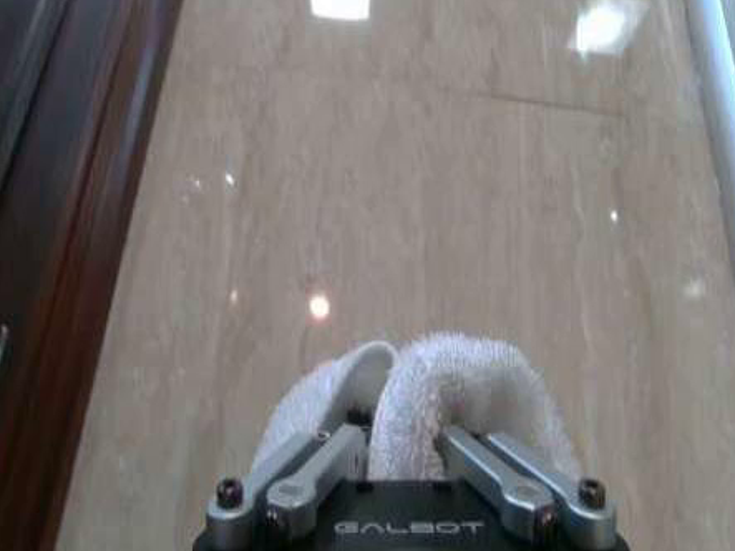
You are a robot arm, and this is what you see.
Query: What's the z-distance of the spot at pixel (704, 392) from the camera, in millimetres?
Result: 431 mm
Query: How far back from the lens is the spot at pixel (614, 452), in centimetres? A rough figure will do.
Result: 41 cm
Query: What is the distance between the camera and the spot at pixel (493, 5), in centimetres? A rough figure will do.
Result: 55 cm
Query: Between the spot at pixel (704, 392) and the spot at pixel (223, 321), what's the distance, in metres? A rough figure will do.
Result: 0.39 m
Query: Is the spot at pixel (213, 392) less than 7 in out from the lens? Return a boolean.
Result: false
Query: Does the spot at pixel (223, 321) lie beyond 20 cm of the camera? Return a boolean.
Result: true
